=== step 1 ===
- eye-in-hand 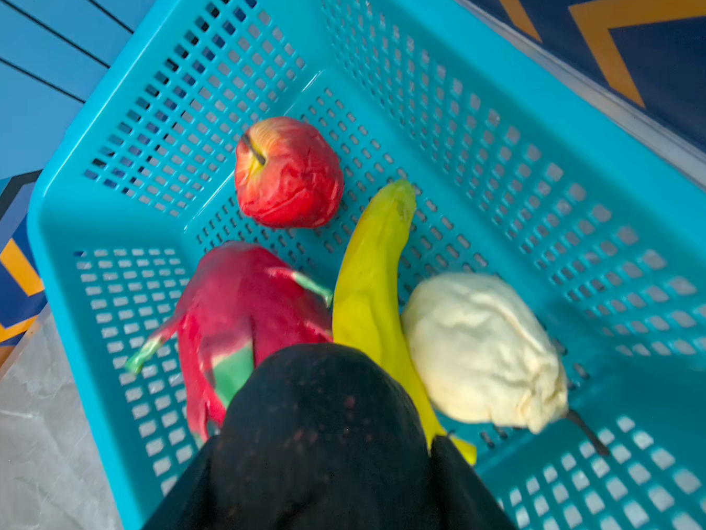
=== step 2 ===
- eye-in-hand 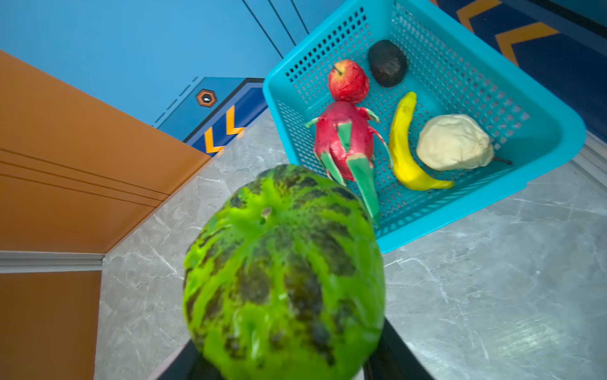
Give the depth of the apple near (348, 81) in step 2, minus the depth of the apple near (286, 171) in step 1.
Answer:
15.4 cm.
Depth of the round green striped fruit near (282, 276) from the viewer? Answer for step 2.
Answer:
About 5.6 cm.
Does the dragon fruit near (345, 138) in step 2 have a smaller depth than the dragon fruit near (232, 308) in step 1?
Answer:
Nope.
